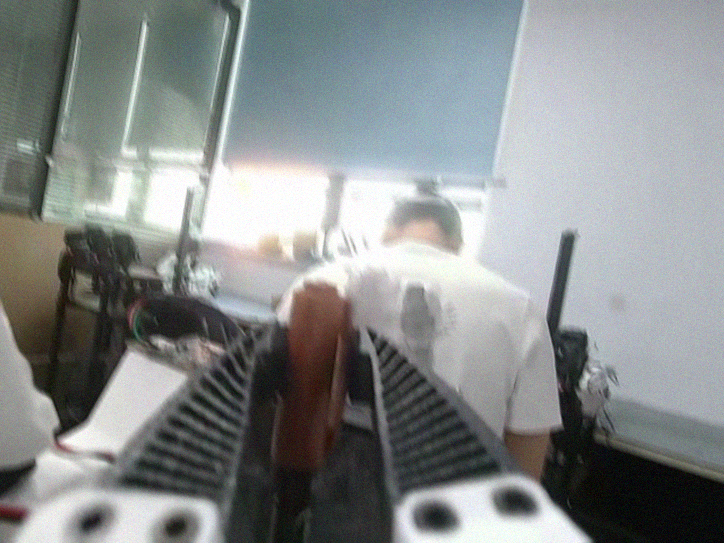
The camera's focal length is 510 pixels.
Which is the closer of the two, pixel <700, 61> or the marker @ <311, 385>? the marker @ <311, 385>
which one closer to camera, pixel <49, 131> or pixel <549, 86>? pixel <549, 86>
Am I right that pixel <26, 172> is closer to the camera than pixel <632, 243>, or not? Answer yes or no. no
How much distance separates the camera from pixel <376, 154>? ~7.9 feet
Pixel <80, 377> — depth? ~8.0 feet
